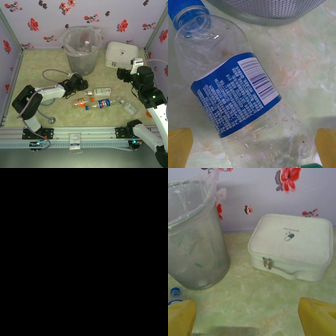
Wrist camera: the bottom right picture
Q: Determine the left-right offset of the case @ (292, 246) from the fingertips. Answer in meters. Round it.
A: 0.15 meters right.
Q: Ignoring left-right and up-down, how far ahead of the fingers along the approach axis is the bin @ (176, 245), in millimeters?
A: 211 millimeters.
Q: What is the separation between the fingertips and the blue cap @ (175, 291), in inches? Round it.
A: 18 inches.
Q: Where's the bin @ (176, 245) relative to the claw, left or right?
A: Left.
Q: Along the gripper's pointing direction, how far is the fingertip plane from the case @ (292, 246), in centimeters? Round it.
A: 33 centimeters.
